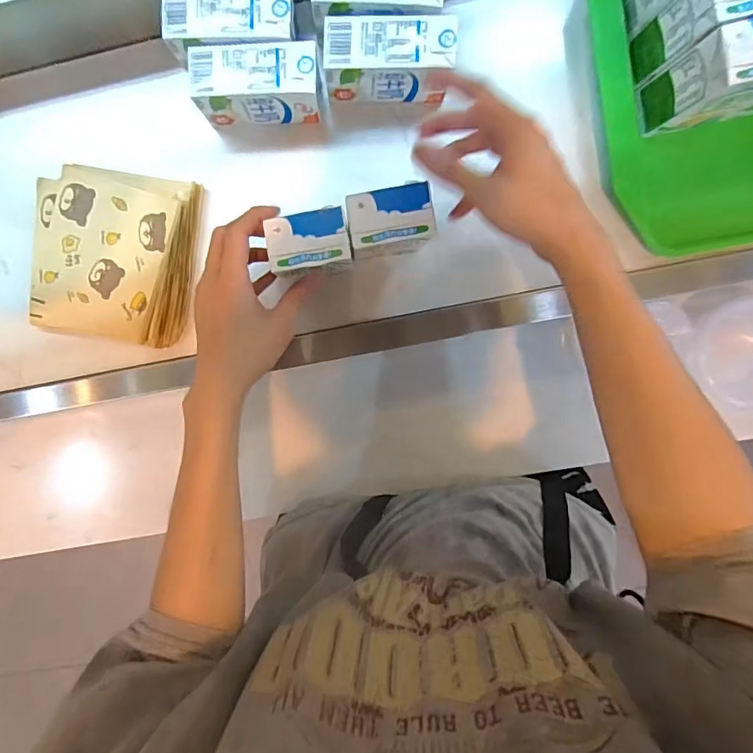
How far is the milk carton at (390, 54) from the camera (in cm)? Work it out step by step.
Opposite edges: (321, 59), (456, 59)
Real span ~ 11.7 cm
Span in pixels = 456 - 321 = 135 px
Focal length ~ 500 px
Distance from the camera = focal length * real span / span in pixels = 500 * 11.7 / 135 = 43.3 cm
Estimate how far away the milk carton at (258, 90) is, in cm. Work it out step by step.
Opposite edges: (189, 92), (325, 85)
Real span ~ 12.2 cm
Span in pixels = sqrt((325 - 189)**2 + (92 - 85)**2) = 136 px
Distance from the camera = focal length * real span / span in pixels = 500 * 12.2 / 136 = 44.9 cm
